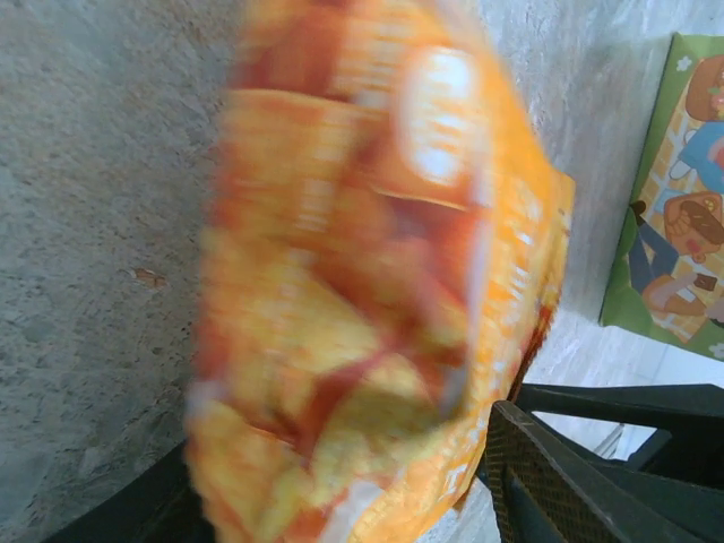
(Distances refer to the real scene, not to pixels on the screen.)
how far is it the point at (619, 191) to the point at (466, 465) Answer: Going straight from the point at (619, 191) to the point at (466, 465) covers 24.5 cm.
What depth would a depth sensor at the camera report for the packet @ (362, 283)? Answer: The packet @ (362, 283) appears at a camera distance of 7.4 cm.
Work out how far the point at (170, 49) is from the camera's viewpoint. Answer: The point at (170, 49) is at a depth of 6.6 cm.
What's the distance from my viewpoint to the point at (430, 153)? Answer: The point at (430, 153) lies at roughly 7.6 cm from the camera.
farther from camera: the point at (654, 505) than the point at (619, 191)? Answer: No
